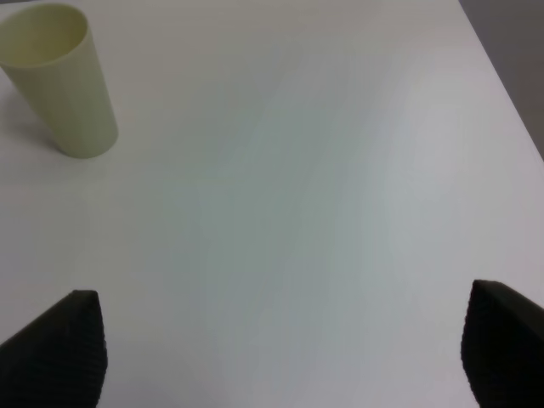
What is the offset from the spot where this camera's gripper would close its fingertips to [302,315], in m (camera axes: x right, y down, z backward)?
(0.018, 0.050, -0.252)

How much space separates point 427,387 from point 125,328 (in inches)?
8.19

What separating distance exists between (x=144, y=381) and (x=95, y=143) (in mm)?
213

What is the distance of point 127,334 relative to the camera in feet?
1.186

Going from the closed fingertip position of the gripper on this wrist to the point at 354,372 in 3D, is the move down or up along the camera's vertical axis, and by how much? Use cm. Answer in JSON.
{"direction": "down", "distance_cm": 8.2}

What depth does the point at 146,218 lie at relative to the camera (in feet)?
1.385

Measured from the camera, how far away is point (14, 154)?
0.462 m

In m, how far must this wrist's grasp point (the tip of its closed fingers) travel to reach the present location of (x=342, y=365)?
0.247

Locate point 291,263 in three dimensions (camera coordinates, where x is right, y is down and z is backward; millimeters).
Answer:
(13, 45, -399)

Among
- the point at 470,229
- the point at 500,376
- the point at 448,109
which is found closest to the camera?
the point at 500,376

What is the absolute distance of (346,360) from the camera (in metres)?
0.353

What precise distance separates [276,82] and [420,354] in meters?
0.302

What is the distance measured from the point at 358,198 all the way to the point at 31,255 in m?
0.263

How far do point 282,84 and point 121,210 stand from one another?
0.210 meters

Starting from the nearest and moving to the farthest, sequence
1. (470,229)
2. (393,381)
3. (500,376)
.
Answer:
(500,376), (393,381), (470,229)

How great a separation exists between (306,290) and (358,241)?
61 mm

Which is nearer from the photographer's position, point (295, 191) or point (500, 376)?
point (500, 376)

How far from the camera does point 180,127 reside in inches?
19.16

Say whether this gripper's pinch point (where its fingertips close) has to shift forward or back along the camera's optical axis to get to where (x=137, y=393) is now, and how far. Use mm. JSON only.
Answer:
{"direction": "forward", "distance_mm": 217}

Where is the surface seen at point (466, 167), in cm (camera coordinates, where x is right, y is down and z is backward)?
(17.1, -3.3, -46.2)

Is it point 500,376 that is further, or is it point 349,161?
point 349,161

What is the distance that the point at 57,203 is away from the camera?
430mm

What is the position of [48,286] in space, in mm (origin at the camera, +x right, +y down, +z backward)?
(-165, 60, -383)

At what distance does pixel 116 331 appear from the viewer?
14.29 inches

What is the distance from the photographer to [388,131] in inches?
19.26

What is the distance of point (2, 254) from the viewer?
39.9 centimetres

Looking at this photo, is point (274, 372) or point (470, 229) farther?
point (470, 229)
